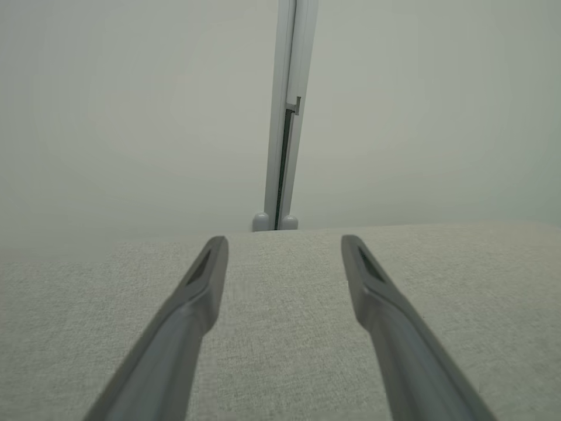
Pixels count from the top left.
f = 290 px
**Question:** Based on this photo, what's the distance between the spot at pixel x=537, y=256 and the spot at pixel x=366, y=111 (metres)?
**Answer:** 0.405 metres

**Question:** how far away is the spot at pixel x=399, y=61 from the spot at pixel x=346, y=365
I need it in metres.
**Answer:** 0.599 metres

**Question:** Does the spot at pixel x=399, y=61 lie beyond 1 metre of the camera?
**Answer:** no

